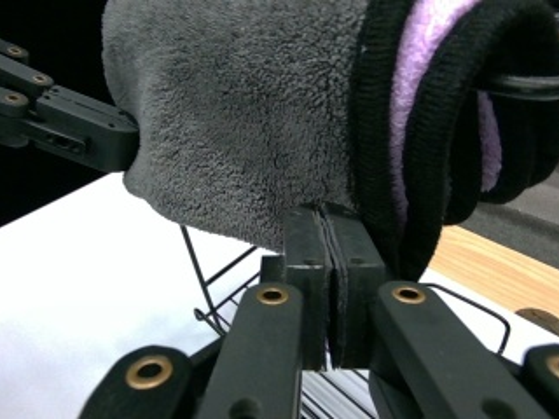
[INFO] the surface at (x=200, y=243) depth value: 0.44 m.
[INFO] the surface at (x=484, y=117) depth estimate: 0.12 m.
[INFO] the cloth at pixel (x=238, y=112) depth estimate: 0.13 m.
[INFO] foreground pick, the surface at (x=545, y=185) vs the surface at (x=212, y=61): The surface at (x=212, y=61).
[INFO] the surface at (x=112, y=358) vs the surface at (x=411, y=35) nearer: The surface at (x=411, y=35).
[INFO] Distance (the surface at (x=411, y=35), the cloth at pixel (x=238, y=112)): 0.06 m.
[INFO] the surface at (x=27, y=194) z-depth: 1.35 m.
